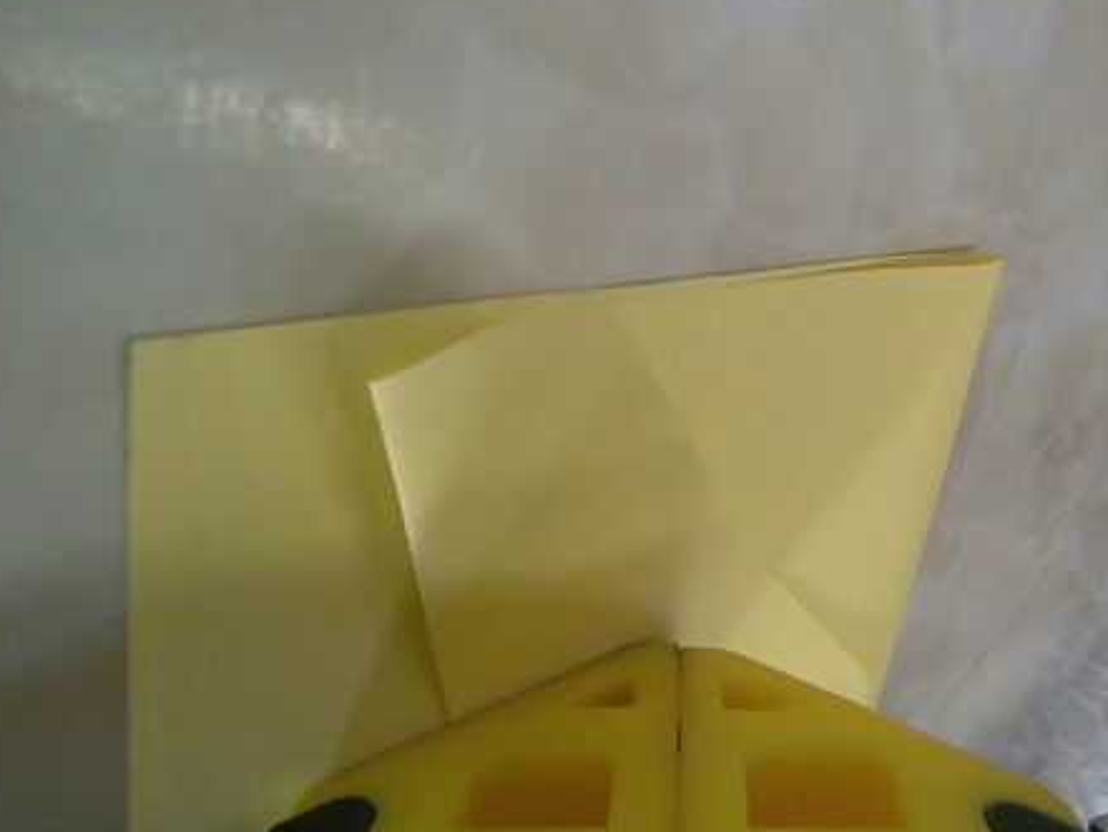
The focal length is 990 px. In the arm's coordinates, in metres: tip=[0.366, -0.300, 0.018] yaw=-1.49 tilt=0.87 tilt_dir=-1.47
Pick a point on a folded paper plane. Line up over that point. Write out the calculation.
Folded paper plane: at (636, 446)
Where the gripper would land: (657, 685)
Error right in the picture: about -0.003 m
Error up in the picture: about 0.028 m
Picture right, in the arm's axes = (cos(yaw), sin(yaw)) = (cos(-1.49), sin(-1.49)) = (0.081, -0.997)
Picture up, in the arm's axes = (-sin(yaw), cos(yaw)) = (0.997, 0.081)
Move = error right * picture right + error up * picture up = -0.003 * (0.081, -0.997) + 0.028 * (0.997, 0.081) = (0.028, 0.005) m
New position = tip + move = (0.366, -0.300) + (0.028, 0.005) = (0.394, -0.295) m
Length of the move = sqrt(0.028^2 + 0.005^2) = 0.028 m
Lined up already (within 0.02 m)? 0.028 >= 0.02, so no
